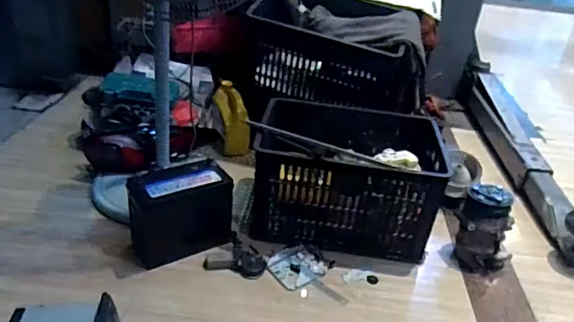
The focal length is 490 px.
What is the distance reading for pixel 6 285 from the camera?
1.168 meters

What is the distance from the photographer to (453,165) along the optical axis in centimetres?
155.2

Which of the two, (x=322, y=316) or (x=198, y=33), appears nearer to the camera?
(x=322, y=316)

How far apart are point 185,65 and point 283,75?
0.517 metres

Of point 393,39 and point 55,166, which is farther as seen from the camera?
point 55,166

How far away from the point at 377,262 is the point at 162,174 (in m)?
0.748

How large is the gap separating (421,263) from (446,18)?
1.323 metres

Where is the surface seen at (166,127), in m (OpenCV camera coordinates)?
(-0.361, -0.102, 1.463)

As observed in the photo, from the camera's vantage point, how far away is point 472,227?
128.9cm

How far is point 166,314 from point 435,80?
5.678 feet

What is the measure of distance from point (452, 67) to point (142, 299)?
1786 mm

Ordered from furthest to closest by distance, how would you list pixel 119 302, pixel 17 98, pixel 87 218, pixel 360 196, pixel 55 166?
pixel 17 98
pixel 55 166
pixel 87 218
pixel 360 196
pixel 119 302

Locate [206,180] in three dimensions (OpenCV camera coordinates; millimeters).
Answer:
(-206, 51, 1256)

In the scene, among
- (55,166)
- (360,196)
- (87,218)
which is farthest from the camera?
(55,166)

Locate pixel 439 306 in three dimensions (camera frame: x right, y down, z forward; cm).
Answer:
(37.7, 36.1, 120.9)

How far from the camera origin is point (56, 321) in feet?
3.032

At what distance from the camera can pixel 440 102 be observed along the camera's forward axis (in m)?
2.327

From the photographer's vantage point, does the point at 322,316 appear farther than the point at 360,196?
No

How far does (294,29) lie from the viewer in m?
1.573

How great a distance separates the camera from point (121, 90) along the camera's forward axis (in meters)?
1.674

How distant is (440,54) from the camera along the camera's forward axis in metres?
2.272

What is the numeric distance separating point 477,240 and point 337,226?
374mm

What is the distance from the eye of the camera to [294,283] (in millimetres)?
1216
